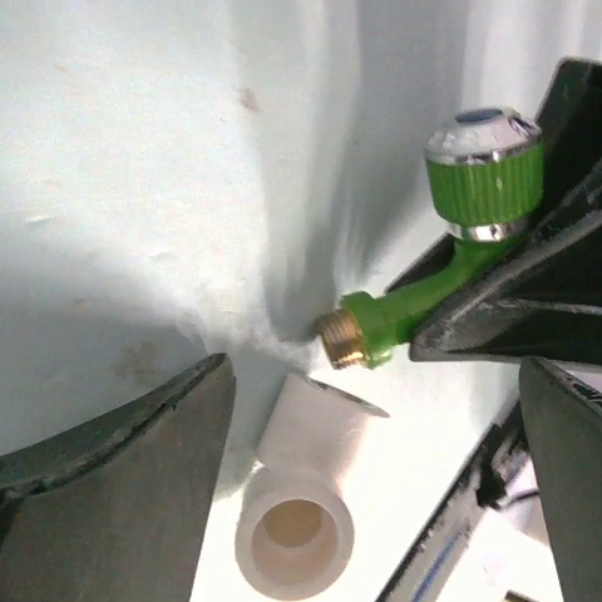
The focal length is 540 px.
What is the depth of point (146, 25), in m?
0.108
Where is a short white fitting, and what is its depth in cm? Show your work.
Position in the image: (295, 521)
Endpoints: (253, 477), (343, 502)
Size in pixels = √((343 − 253)² + (502 − 477)²) = 93 px
True size ≈ 2.9 cm
Distance from the camera = focal length × true size / size in pixels = 540 × 2.9 / 93 = 16.8 cm
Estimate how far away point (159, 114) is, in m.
0.116
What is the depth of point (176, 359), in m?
0.141
